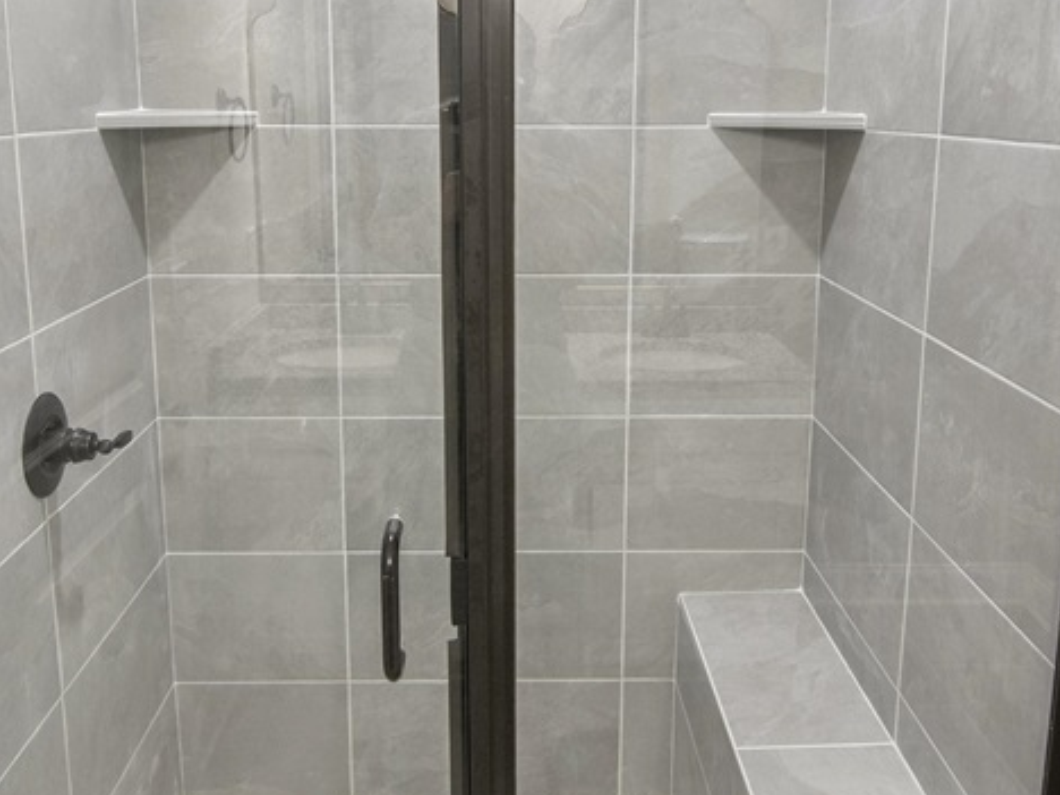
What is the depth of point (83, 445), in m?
1.469
